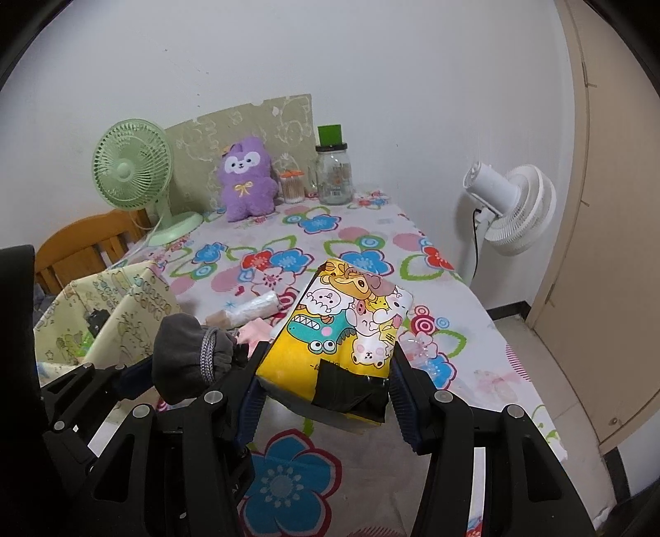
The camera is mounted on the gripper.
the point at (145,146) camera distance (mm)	378
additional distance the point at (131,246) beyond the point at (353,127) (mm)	105
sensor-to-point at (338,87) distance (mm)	533
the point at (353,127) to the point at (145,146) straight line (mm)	528
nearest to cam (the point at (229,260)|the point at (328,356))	point at (328,356)
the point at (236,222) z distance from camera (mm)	569
